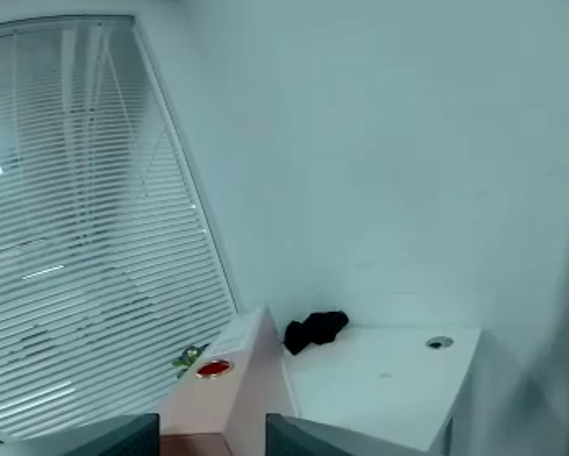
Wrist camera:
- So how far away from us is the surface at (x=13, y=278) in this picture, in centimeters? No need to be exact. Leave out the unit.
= 39
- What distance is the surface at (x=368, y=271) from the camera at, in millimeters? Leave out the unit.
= 781
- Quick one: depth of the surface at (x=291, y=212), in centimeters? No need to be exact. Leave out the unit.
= 96
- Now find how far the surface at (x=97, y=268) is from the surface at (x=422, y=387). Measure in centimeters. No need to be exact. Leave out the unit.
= 84
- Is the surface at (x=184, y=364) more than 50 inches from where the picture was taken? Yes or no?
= No
